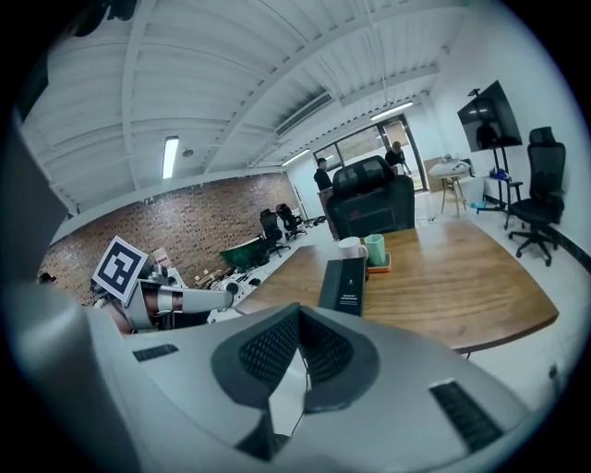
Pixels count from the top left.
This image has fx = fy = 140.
The picture puts the surface at 304,113 at a depth of 2.04 meters.
The picture puts the surface at 350,115 at a depth of 2.91 meters.
The picture puts the surface at 324,143 at a depth of 4.02 meters.
The picture puts the surface at 276,137 at a depth of 2.84 meters.
The picture puts the surface at 216,171 at a depth of 3.26 meters.
The picture puts the surface at 237,300 at a depth of 1.72 meters.
The distance from the camera to the surface at 279,187 is 4.88 meters.
